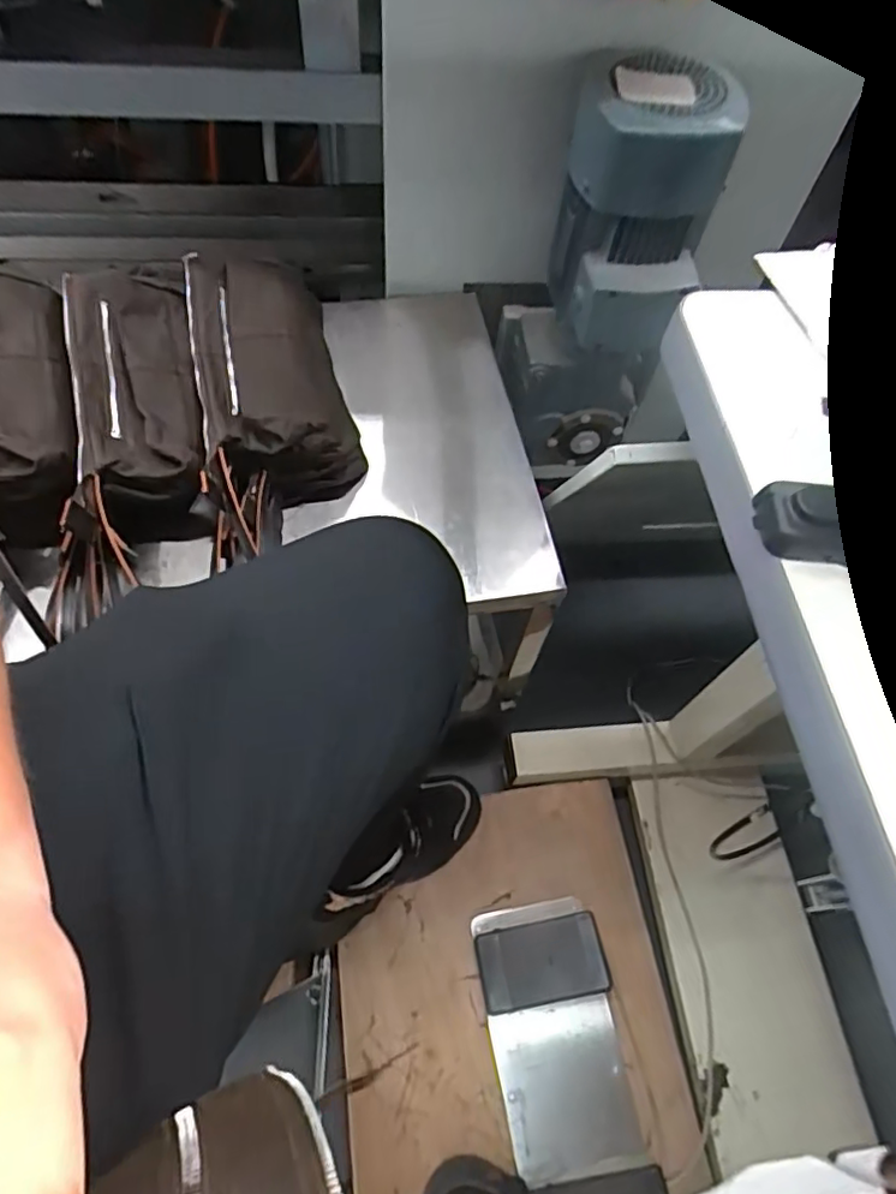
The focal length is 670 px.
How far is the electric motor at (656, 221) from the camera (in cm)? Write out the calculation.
Edge pixels: (681, 55), (587, 351)
True span ≈ 30.9 cm
Apparent span = √((681 − 587)² + (351 − 55)²) = 311 px
Depth = focal length × true span / apparent span = 670 × 30.9 / 311 = 66.6 cm
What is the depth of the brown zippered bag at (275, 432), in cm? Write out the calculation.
Edge pixels: (202, 254), (243, 561)
True span ≈ 31.7 cm
Apparent span = √((243 − 202)² + (561 − 254)²) = 310 px
Depth = focal length × true span / apparent span = 670 × 31.7 / 310 = 68.5 cm
